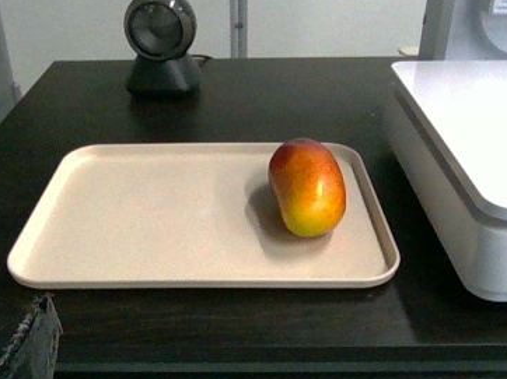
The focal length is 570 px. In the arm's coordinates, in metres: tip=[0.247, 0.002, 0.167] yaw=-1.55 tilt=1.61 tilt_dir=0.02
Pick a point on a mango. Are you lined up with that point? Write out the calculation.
Mango: pixel (306, 172)
Going straight down, the gripper lands: below the picture
Error right in the picture ≈ 0.051 m
Error up in the picture ≈ 0.326 m
Picture right, in the arm's axes = (cos(yaw), sin(yaw)) = (cos(-1.55), sin(-1.55)) = (0.021, -1.000)
Picture up, in the arm's axes = (-sin(yaw), cos(yaw)) = (1.000, 0.021)
Move = error right × picture right + error up × picture up = 0.051 × (0.021, -1.000) + 0.326 × (1.000, 0.021) = (0.327, -0.044) m
New position = tip + move = (0.247, 0.002) + (0.327, -0.044) = (0.574, -0.042) m
Length of the move = √(0.327² + (-0.044)²) = 0.330 m
Lined up (within 0.02 m)? 0.330 ≥ 0.02, so no
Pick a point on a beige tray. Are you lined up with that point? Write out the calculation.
Beige tray: pixel (158, 214)
Going straight down, the gripper lands: below the picture
Error right in the picture ≈ -0.074 m
Error up in the picture ≈ 0.351 m
Picture right, in the arm's axes = (cos(yaw), sin(yaw)) = (cos(-1.55), sin(-1.55)) = (0.021, -1.000)
Picture up, in the arm's axes = (-sin(yaw), cos(yaw)) = (1.000, 0.021)
Move = error right × picture right + error up × picture up = -0.074 × (0.021, -1.000) + 0.351 × (1.000, 0.021) = (0.349, 0.081) m
New position = tip + move = (0.247, 0.002) + (0.349, 0.081) = (0.596, 0.083) m
Length of the move = √(0.349² + 0.081²) = 0.358 m
Lined up (within 0.02 m)? 0.358 ≥ 0.02, so no
